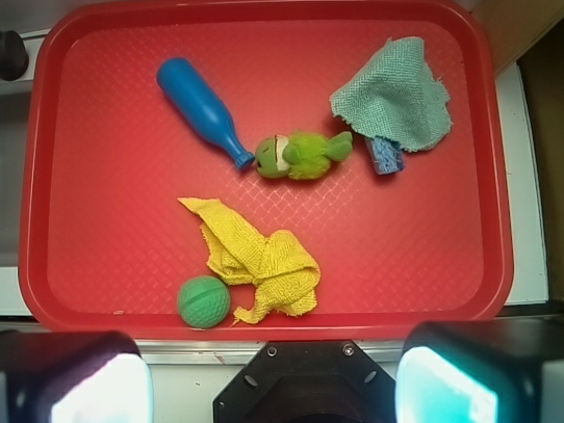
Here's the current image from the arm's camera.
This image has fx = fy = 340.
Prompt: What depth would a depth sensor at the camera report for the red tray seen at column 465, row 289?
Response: 0.296m

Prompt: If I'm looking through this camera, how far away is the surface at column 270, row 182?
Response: 0.308m

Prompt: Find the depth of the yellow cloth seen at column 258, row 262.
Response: 0.264m

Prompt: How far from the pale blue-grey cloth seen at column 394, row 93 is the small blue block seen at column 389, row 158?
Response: 0.053m

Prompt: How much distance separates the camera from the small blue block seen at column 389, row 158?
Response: 0.296m

